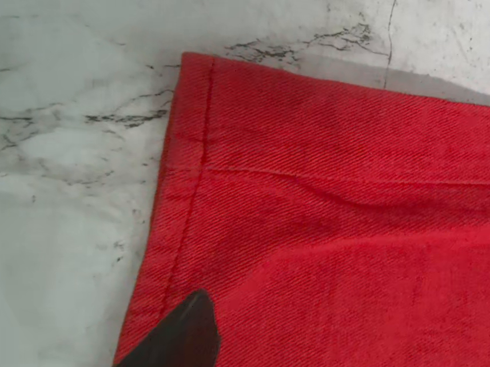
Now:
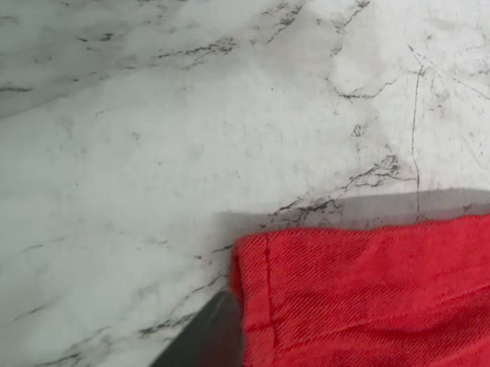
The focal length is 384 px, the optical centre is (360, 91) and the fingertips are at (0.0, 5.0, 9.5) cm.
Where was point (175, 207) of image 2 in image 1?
[137, 16]
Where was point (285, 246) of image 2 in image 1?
[230, 73]
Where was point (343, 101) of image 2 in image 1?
out of view
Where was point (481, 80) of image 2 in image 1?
out of view
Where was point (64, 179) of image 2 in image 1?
out of view
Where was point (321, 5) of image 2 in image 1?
out of view
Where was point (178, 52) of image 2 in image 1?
out of view
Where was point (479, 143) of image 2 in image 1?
[470, 38]
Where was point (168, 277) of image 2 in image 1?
[119, 76]
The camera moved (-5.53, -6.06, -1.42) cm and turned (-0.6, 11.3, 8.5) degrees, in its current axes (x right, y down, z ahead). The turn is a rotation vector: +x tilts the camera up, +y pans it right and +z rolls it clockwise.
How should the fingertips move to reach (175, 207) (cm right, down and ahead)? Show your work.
Same point in image 1: (137, 16)
Lens distortion: small
With the camera's turn undone = (137, 16) rotated by (0.6, -11.3, -8.5) degrees = (9, 45)
Disparity in x = 9 − 175 = -166 px
Pixels from centre = 9 − 360 = -351 px
Depth = (focal length × move right − pixels from centre × move ahead) ÷ disparity = (384 × (-5.53) − (-351) × (-1.42)) ÷ (-166) = (-2123.52 − 498.42) ÷ (-166) = -2621.94 ÷ (-166) = 15.8 cm
Right of the camera ≈ -7.6 cm
Down from the camera ≈ 4.5 cm
From the fingertips = (right, down, depth) − fingertips = (-7.6, 4.5, 15.8) − (0.0, 5.0, 9.5) = (-7.6, -0.5, 6.3) cm
Is that point where the fingertips would close? no
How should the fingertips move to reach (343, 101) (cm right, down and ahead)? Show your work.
Same point in image 1: out of view, so can't triangulate
Depth ≈ 19.1 cm
Right of the camera = (x − centre x) × depth ÷ focal length = (343 − 360) × 19.1 ÷ 384 = -0.8 cm
Down from the camera = (y − centre y) × depth ÷ focal length = (101 − 91) × 19.1 ÷ 384 = 0.5 cm
From the fingertips = (right, down, depth) − fingertips = (-0.8, 0.5, 19.1) − (0.0, 5.0, 9.5) = (-0.8, -4.5, 9.6) cm
Is that point where the fingertips would close? no
